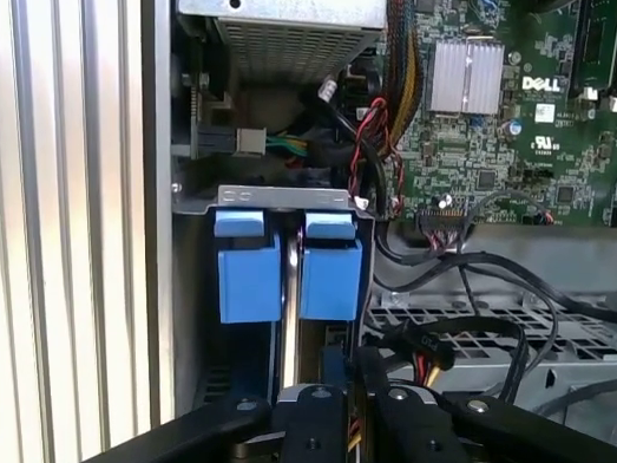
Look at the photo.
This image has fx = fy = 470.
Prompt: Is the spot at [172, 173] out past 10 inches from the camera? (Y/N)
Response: N

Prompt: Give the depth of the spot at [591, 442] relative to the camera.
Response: 8.8 centimeters

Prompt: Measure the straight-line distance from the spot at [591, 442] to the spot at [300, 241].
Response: 10.5 centimeters

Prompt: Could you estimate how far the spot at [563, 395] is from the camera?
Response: 24.0 centimeters

